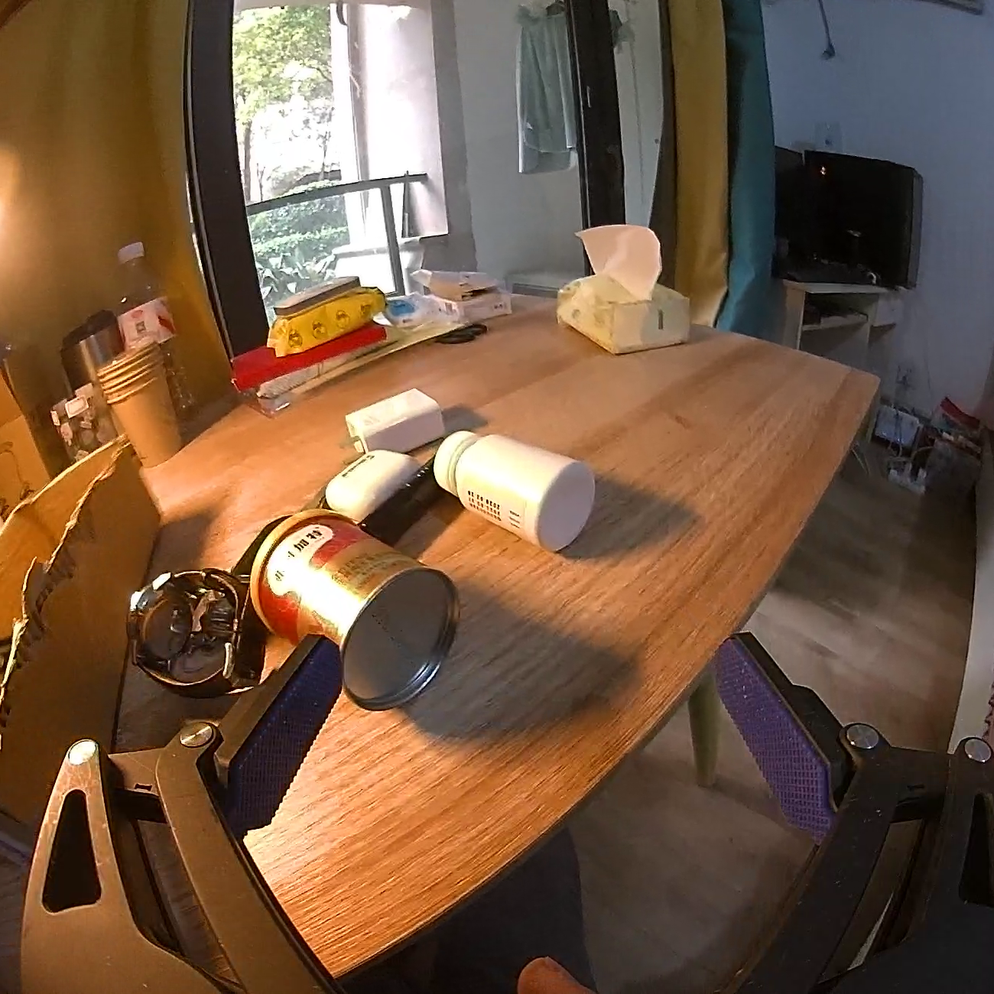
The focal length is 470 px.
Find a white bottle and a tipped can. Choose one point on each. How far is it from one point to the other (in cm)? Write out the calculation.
White bottle: at (513, 490), depth ≈ 20.3 cm
Tipped can: at (352, 597), depth ≈ 13.3 cm
Offset in the image plane ≈ 5.7 cm
Depth offset = 20.3 − 13.3 = 7.0 cm
Distance = √(offset in the image plane² + depth offset²) = √(5.7² + 7.0²) = 9.0 cm
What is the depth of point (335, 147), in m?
2.00
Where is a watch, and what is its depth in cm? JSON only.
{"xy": [192, 628], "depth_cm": 17.4}
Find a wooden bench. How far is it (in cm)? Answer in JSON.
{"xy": [689, 429], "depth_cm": 29.9}
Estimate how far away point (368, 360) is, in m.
0.47
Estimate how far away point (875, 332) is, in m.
1.38
